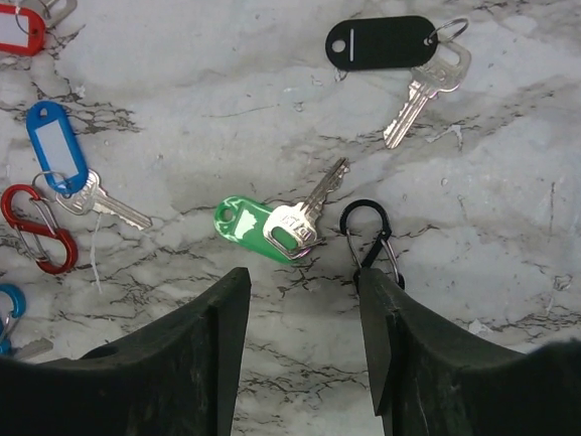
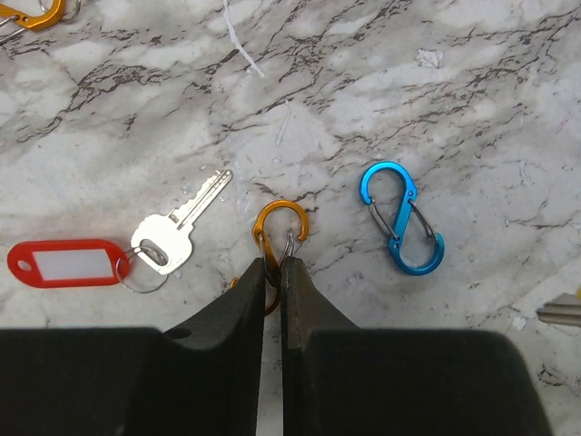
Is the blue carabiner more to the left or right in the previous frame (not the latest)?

Left

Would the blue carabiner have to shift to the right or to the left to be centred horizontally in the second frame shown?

Left

